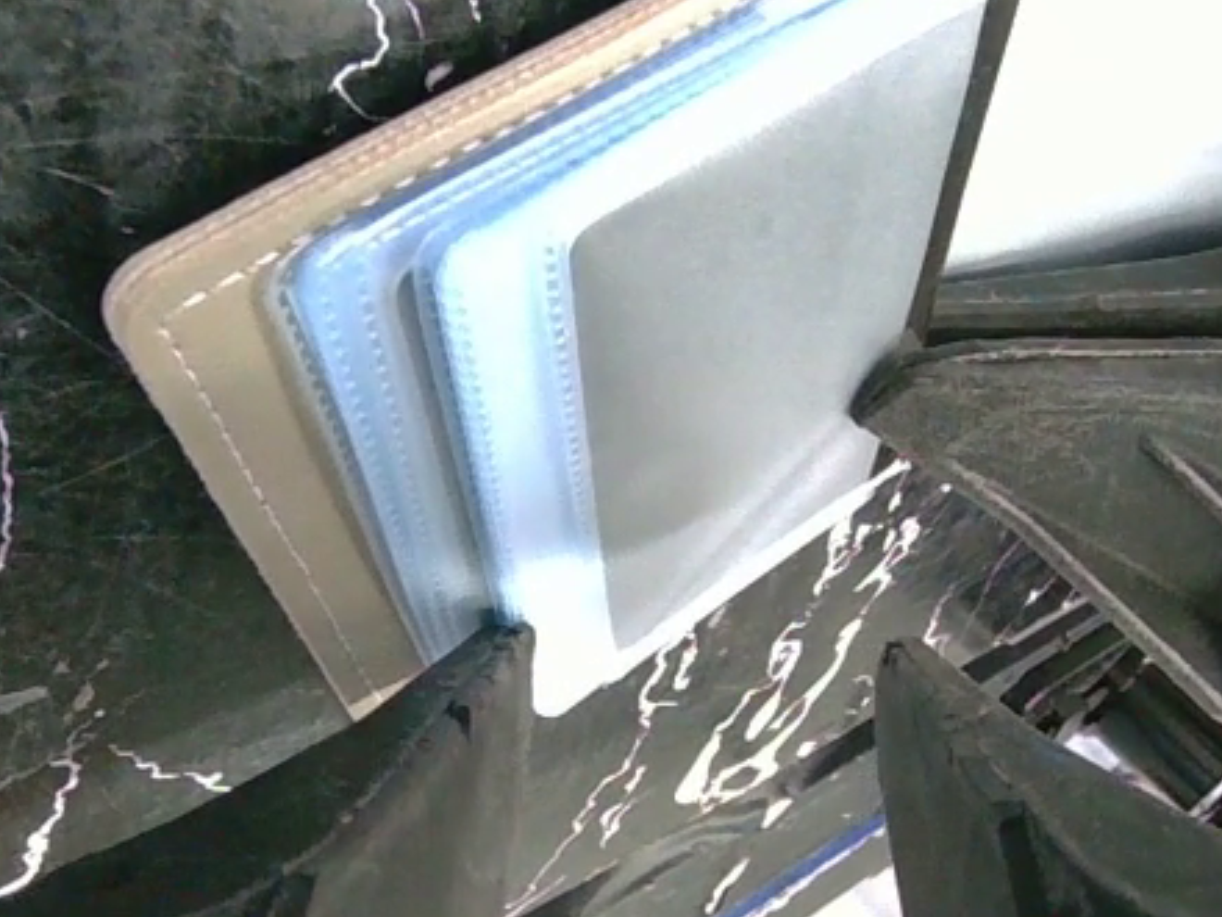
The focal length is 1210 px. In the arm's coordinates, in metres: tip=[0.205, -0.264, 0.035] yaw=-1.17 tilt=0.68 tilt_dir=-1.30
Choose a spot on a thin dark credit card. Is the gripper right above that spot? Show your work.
Thin dark credit card: pixel (962, 154)
Going straight down, the gripper lands at: (602, 553)
Error right in the image ≈ 0.051 m
Error up in the image ≈ 0.041 m
Image right, in the arm's axes = (cos(yaw), sin(yaw)) = (cos(-1.17), sin(-1.17)) = (0.390, -0.921)
Image up, in the arm's axes = (-sin(yaw), cos(yaw)) = (0.921, 0.390)
Move = error right · image right + error up · image up = 0.051 · (0.390, -0.921) + 0.041 · (0.921, 0.390) = (0.058, -0.031) m
Goal = tip + move = (0.205, -0.264) + (0.058, -0.031) = (0.263, -0.295) m
Length of the move = √(0.058² + (-0.031)²) = 0.066 m
Lined up (within 0.02 m)? 0.066 ≥ 0.02, so no
